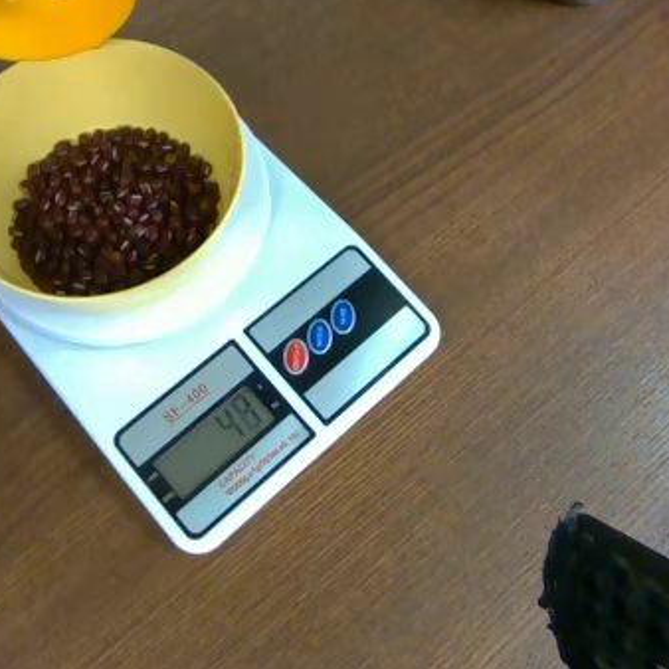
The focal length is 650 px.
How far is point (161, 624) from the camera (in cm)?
26.5
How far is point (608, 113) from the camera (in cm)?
35.8
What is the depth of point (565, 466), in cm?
28.7
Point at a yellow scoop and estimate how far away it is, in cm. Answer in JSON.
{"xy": [26, 8], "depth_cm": 20.7}
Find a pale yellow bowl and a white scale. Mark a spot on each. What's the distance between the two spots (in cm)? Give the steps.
Pale yellow bowl: pixel (127, 84), depth ≈ 28.7 cm
White scale: pixel (210, 406), depth ≈ 27.9 cm
Gap in the image plane ≈ 14.8 cm
Depth gap = 28.7 - 27.9 = 0.8 cm
Straight-line distance = √(gap in the image plane² + depth gap²) = √(14.8² + 0.8²) = 14.8 cm
